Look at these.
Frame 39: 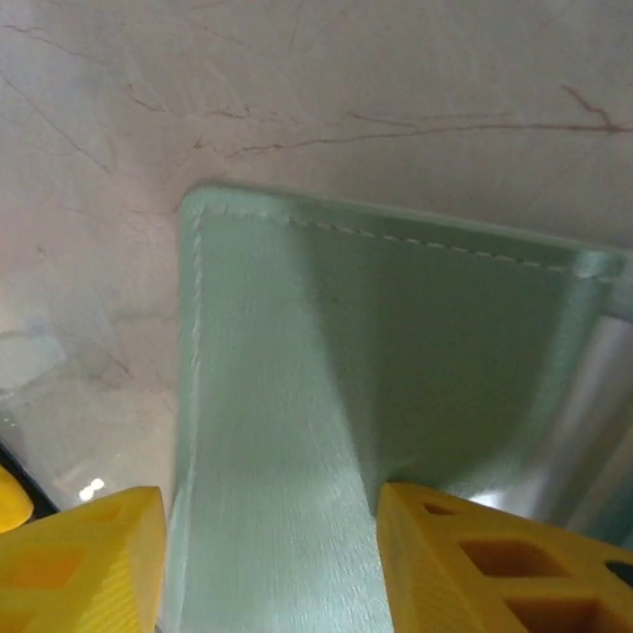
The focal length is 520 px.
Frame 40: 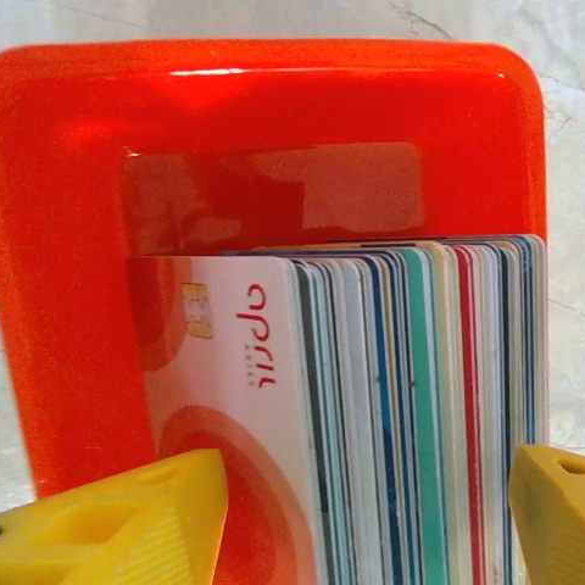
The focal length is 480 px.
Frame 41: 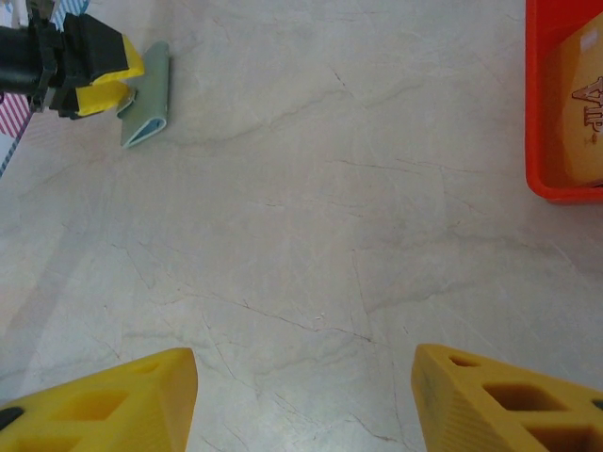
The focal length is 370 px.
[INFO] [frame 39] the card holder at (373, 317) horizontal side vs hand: right
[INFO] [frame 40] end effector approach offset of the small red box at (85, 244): 3.0 centimetres
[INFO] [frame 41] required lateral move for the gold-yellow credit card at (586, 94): right
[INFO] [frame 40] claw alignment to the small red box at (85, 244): left 6.1 centimetres, up 3.6 centimetres
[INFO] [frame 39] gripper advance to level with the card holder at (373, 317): 1.6 centimetres
